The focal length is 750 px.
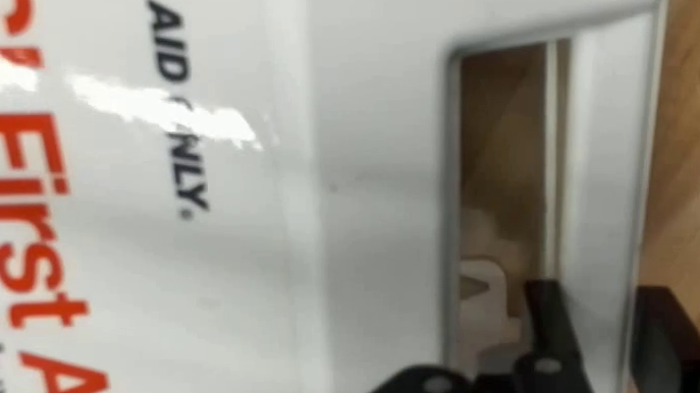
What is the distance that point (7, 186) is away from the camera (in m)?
0.150

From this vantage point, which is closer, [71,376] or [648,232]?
[71,376]

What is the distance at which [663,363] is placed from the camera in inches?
5.41

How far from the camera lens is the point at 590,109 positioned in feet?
0.457

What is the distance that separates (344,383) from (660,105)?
114mm

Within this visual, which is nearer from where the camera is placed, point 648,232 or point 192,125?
point 192,125

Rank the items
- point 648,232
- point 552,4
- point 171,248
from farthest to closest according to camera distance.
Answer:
1. point 648,232
2. point 171,248
3. point 552,4

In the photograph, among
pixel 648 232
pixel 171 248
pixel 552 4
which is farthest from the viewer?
pixel 648 232

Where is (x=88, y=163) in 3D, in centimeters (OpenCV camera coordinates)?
(-4.7, -0.6, 14.7)

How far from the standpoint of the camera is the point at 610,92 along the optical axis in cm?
13.8

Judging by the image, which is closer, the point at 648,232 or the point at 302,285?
the point at 302,285

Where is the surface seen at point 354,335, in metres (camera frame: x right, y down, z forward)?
(0.001, 0.028, 0.150)

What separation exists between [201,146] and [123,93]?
1.6 cm

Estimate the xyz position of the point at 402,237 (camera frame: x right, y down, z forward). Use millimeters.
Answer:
(10, 8, 143)

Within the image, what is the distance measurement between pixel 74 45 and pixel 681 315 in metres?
0.123

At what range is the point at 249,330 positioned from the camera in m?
0.154

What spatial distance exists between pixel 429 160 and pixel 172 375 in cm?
7.0

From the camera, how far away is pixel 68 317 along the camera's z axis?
6.19 inches

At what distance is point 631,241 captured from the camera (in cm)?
14.8

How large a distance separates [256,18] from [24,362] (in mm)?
85

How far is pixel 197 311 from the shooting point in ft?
0.504

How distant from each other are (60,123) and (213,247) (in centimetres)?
3.4

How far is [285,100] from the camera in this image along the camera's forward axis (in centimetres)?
13.8
